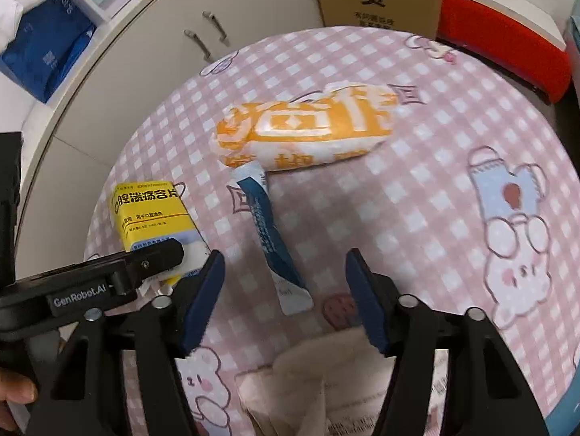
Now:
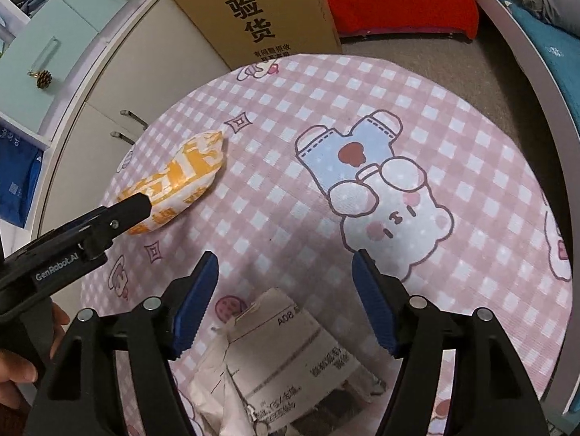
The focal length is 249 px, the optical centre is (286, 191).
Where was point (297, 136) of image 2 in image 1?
[471, 148]
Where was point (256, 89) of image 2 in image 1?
[429, 68]
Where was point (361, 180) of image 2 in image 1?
[512, 224]
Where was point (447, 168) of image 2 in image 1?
[561, 245]
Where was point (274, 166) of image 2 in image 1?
[444, 168]
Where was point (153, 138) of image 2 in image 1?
[270, 55]
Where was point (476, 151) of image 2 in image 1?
[578, 240]
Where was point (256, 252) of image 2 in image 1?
[402, 255]
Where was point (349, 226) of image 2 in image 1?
[492, 263]
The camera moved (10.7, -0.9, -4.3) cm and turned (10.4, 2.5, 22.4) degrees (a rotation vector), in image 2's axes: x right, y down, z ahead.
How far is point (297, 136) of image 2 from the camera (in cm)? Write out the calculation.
In image 1: (471, 148)
Lens distortion: too large to triangulate
Depth ≈ 20.3 cm
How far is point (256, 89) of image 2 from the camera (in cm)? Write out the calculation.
In image 1: (429, 68)
Lens distortion: too large to triangulate
Depth ≈ 24.3 cm
